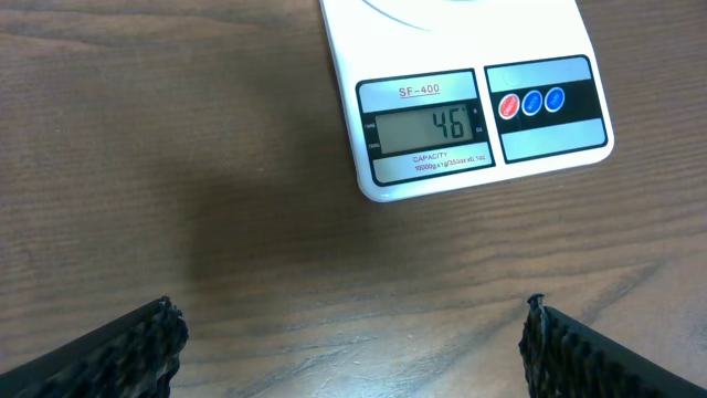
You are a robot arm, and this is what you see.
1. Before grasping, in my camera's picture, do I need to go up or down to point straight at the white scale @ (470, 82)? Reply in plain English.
Move up in the image.
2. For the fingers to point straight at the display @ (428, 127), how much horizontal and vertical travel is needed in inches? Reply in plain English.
1.5 inches right and 0.9 inches up to line up with the display @ (428, 127).
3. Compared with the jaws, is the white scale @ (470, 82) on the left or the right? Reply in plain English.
The answer is right.
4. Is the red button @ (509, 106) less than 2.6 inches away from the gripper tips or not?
No
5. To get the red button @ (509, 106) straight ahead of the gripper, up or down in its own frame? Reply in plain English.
In the end effector's frame, pointing straight at the red button @ (509, 106) requires the gripper to move up.
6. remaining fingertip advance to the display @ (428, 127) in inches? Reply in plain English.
The display @ (428, 127) is 4.5 inches ahead.
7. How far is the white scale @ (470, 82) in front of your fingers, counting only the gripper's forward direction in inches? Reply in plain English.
5.2 inches from the fingertips.
